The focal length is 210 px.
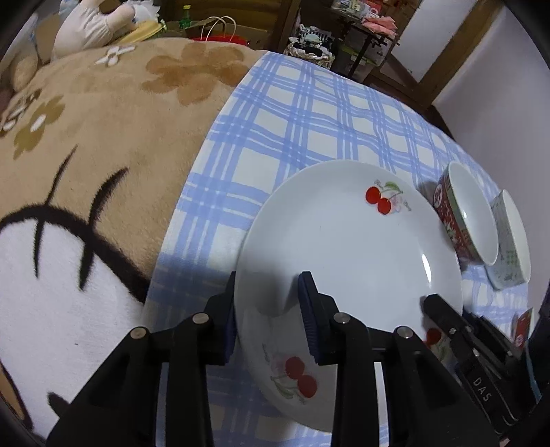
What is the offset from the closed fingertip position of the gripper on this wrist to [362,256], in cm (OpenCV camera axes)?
(6.5, -1.1, 1.0)

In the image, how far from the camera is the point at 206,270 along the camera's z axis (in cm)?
11.7

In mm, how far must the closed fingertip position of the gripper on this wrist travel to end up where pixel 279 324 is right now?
32

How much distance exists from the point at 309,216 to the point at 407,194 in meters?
0.10

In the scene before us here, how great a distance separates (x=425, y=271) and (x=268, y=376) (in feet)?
0.50

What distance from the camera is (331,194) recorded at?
143 mm

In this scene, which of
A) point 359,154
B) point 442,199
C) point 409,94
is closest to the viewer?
point 442,199

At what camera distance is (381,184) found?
0.15 metres

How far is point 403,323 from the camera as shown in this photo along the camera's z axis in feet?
0.42

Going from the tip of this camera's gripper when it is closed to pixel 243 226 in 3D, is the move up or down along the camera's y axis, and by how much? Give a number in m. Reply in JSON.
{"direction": "up", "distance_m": 0.033}

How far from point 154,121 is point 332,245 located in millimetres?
180

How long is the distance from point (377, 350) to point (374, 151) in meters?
0.19

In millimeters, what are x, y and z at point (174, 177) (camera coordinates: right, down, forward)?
(-67, -32, 133)

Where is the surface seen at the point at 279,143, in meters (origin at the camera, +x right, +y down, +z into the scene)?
(0.006, -0.063, 0.160)

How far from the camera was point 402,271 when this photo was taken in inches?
5.65

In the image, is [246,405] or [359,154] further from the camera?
[359,154]

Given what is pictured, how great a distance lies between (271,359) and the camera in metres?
0.09

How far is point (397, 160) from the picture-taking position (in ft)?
0.65

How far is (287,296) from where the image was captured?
0.383ft

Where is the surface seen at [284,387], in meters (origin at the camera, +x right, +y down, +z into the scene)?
(0.006, 0.083, 0.085)

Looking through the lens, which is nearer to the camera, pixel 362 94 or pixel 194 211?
pixel 194 211

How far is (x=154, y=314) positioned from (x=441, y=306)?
0.20m

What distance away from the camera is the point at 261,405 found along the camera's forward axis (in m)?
0.09

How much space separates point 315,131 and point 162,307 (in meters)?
0.18

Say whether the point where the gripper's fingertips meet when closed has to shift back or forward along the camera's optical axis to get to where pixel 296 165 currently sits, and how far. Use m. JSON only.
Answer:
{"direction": "forward", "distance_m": 0.024}

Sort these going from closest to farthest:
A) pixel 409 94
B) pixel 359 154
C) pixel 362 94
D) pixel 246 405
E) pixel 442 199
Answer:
pixel 246 405, pixel 442 199, pixel 359 154, pixel 362 94, pixel 409 94

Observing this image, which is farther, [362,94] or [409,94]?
[409,94]
